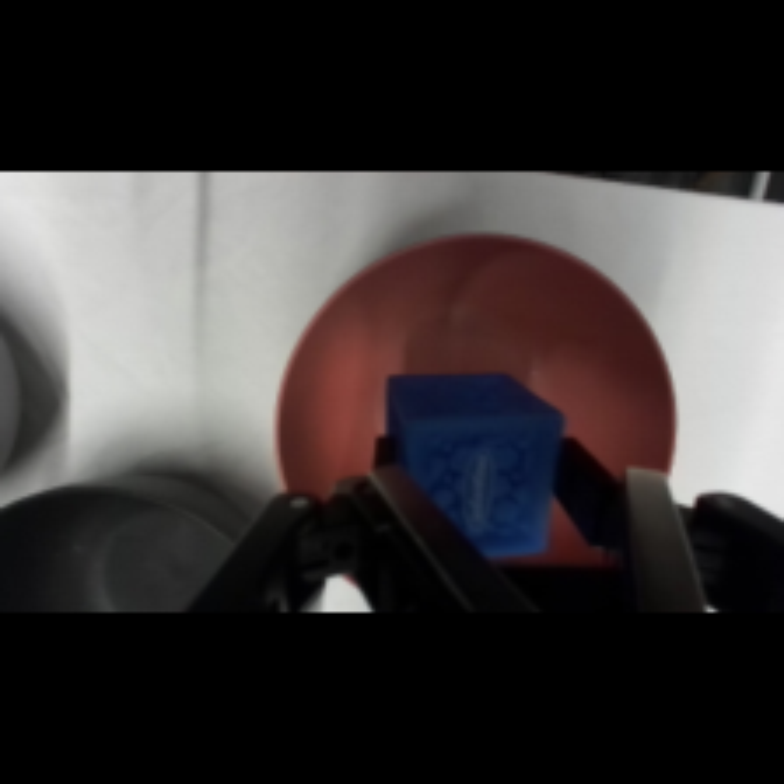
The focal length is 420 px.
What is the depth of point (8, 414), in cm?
21.4
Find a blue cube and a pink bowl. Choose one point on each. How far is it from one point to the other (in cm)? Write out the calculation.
Blue cube: at (484, 449), depth ≈ 13.2 cm
Pink bowl: at (530, 313), depth ≈ 21.7 cm
Difference across the image ≈ 7.3 cm
Depth difference = 21.7 - 13.2 = 8.5 cm
Distance = sqrt(difference across the image^2 + depth difference^2) = sqrt(7.3^2 + 8.5^2) = 11.2 cm
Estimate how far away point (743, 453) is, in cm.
24.5
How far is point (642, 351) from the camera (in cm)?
18.1
